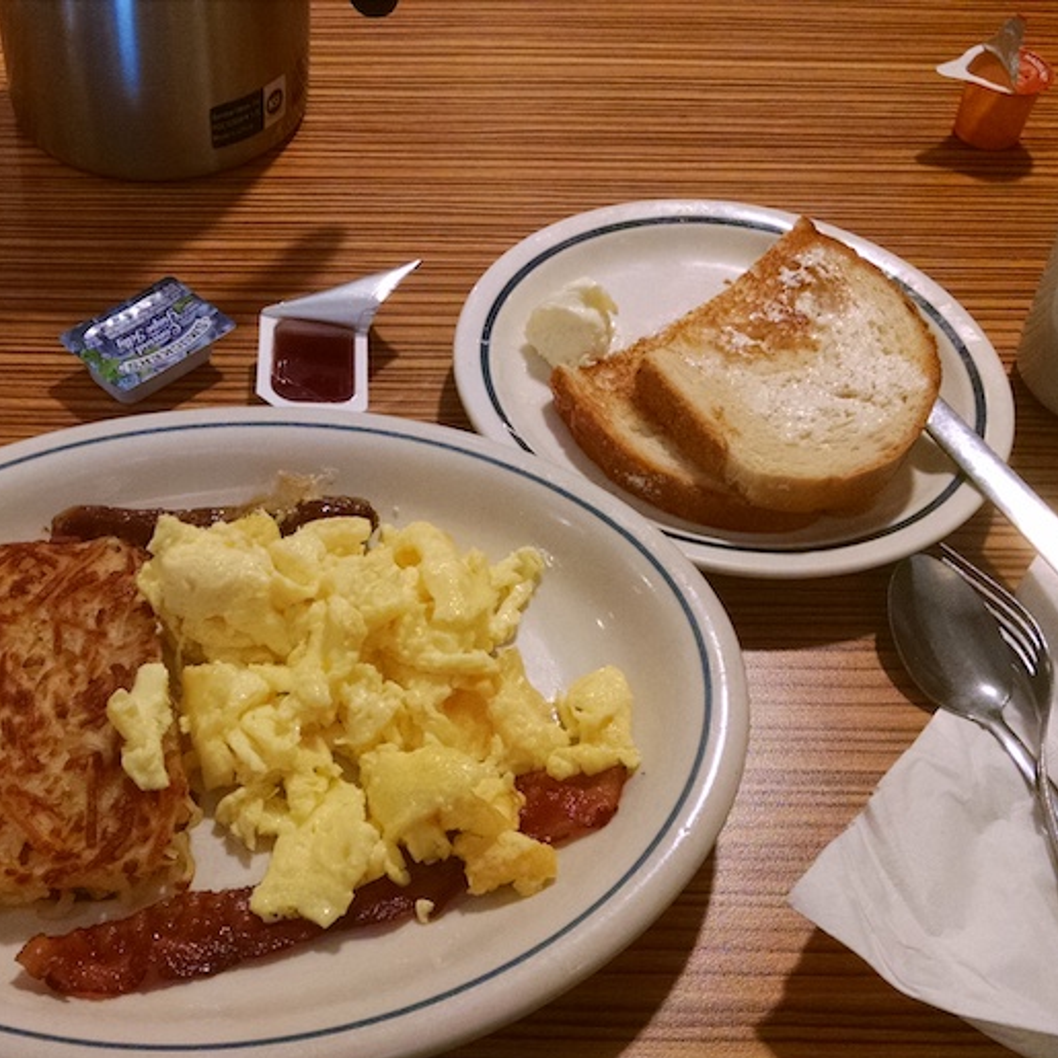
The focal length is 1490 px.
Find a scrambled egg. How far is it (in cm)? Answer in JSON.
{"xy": [362, 703], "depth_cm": 40.7}
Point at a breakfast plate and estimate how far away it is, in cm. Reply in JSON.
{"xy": [270, 1009], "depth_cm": 37.4}
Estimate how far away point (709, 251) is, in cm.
60.3
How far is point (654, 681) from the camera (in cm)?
43.0
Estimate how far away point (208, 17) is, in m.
0.579
